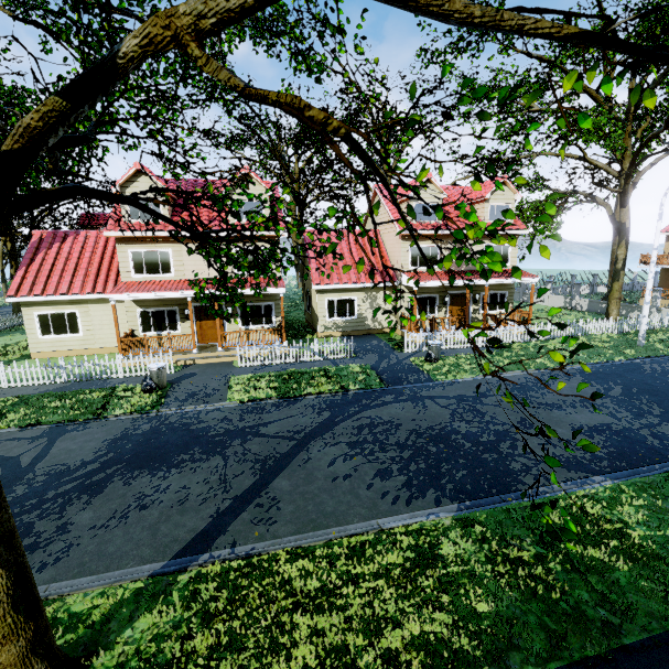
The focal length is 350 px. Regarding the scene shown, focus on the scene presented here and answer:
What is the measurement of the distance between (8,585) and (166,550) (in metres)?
3.02

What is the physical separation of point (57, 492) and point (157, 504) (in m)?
2.54

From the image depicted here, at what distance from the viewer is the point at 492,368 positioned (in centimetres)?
1571

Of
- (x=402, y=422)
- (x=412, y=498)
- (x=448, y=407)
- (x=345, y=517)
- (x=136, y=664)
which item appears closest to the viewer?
(x=136, y=664)

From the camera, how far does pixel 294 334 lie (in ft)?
75.7

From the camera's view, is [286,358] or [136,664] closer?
[136,664]

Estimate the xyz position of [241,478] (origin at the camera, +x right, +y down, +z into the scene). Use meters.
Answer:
(-2.19, 3.42, 8.46)

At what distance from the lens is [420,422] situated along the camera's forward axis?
432 inches

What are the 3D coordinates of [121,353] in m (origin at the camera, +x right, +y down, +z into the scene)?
(-10.09, 0.88, 16.95)

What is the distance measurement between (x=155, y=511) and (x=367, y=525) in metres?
4.39

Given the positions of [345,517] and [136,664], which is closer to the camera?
[136,664]

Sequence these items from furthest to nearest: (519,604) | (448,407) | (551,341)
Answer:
1. (551,341)
2. (448,407)
3. (519,604)

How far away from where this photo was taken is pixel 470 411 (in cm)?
1162

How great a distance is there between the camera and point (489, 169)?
3.25 m

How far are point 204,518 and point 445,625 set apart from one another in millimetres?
4770

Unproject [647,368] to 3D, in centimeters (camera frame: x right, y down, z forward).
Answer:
(1381, 150, 1533)

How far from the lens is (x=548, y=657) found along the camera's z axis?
441 centimetres

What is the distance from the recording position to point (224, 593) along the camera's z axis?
18.3 ft

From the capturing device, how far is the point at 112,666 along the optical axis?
461 centimetres

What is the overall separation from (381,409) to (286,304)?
26.6m

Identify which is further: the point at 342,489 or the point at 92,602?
the point at 342,489

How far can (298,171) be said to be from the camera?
36.5m

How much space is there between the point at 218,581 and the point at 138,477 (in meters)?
4.04
